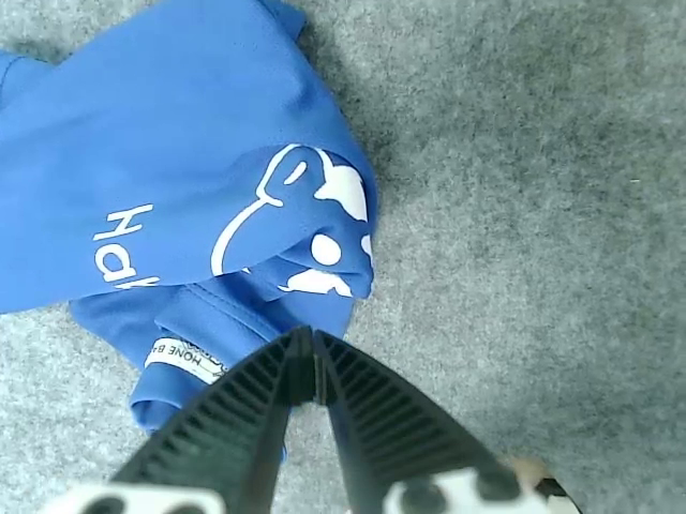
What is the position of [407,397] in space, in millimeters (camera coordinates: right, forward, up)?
(14, 101, -29)

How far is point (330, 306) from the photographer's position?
0.214 metres

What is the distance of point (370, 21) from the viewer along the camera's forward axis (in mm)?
199

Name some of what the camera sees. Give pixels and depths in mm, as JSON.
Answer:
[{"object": "blue shirt", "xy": [161, 162], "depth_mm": 179}, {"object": "sewn-in label", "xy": [184, 357], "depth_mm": 197}]

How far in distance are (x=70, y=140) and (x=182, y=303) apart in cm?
7.5

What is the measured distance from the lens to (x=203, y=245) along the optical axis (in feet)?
0.546

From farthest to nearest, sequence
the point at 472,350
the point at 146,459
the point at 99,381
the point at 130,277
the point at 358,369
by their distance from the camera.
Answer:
the point at 99,381
the point at 472,350
the point at 130,277
the point at 358,369
the point at 146,459

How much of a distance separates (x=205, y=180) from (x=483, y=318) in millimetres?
136

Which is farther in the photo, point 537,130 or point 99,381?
point 99,381

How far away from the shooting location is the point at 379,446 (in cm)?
8.7

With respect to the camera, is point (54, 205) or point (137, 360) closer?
point (54, 205)

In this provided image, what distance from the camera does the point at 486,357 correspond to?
0.226 metres

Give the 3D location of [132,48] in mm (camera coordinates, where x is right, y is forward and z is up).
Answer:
(-75, 175, 75)

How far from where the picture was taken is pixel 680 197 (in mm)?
204

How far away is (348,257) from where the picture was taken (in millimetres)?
157

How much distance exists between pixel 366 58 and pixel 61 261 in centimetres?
14.4

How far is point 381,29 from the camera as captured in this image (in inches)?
7.86

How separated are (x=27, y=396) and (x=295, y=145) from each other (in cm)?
20.2
